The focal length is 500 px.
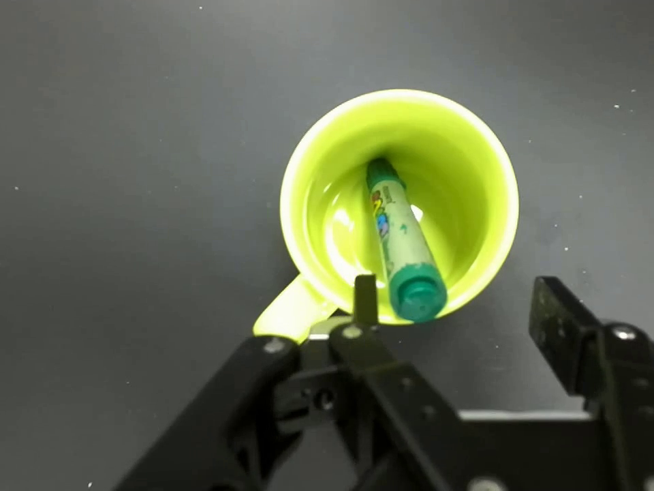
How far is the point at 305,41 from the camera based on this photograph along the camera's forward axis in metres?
0.29

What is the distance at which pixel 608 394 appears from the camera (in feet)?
0.30

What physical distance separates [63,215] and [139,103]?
7.6 centimetres

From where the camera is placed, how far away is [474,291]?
0.17 m

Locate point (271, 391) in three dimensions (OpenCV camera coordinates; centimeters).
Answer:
(-1.1, 3.0, 10.4)

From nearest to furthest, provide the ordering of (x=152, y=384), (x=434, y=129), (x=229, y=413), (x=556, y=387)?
1. (x=229, y=413)
2. (x=434, y=129)
3. (x=556, y=387)
4. (x=152, y=384)

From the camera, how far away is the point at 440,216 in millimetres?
260

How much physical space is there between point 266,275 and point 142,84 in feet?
0.43

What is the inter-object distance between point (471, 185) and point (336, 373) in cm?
12.0

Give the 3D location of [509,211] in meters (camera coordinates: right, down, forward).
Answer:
(0.065, -0.012, 0.173)

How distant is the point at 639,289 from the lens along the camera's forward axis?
10.16 inches

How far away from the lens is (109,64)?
299 millimetres

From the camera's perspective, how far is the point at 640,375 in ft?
0.31

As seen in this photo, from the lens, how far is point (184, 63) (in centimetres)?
29.4

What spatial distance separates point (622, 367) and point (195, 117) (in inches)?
10.01

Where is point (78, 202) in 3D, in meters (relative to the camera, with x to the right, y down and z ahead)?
(-0.139, -0.024, 0.293)

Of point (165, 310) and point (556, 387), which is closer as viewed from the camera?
point (556, 387)

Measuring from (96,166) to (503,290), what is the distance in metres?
0.24

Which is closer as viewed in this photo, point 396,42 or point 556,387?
point 556,387

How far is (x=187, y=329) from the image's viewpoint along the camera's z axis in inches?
11.03

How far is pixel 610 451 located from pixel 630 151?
23.7cm

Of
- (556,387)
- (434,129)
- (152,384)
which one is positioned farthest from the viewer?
(152,384)

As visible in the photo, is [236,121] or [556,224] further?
[236,121]
